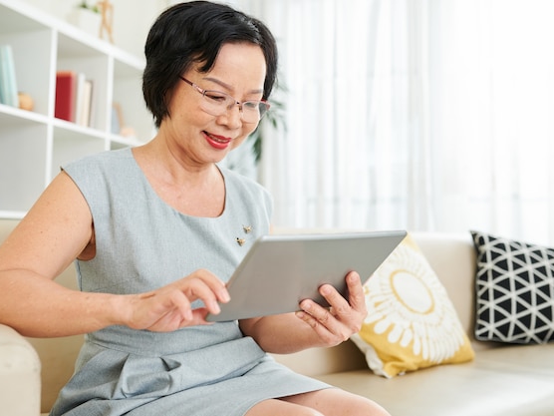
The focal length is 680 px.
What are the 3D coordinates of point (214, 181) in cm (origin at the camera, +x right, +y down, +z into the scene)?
(-13, -6, 141)

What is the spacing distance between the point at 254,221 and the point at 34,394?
61 centimetres

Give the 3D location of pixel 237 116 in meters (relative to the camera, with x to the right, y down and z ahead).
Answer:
(-0.07, -0.17, 1.27)

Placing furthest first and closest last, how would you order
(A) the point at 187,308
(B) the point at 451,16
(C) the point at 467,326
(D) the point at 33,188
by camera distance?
(B) the point at 451,16 → (D) the point at 33,188 → (C) the point at 467,326 → (A) the point at 187,308

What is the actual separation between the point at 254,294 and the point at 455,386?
92 centimetres

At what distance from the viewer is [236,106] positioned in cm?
128

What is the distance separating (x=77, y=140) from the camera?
11.4ft

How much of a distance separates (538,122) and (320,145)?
48.5 inches

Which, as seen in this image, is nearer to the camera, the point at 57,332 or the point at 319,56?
the point at 57,332

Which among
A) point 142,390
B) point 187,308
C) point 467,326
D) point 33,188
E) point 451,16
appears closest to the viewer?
point 187,308

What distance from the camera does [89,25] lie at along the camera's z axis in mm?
3509

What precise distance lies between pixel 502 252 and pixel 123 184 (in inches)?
66.4

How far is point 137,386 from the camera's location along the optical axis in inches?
43.7

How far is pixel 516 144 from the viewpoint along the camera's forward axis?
3.56 m

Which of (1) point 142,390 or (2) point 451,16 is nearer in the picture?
(1) point 142,390

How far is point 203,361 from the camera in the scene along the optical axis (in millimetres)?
1192

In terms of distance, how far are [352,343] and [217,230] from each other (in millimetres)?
889

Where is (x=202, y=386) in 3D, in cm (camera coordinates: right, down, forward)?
(-12, 30, 115)

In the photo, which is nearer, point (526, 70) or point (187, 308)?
point (187, 308)

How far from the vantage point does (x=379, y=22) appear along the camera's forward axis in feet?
13.1

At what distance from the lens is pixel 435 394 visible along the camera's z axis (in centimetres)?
163

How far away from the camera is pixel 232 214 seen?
1.36m

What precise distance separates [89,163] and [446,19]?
3.03 meters
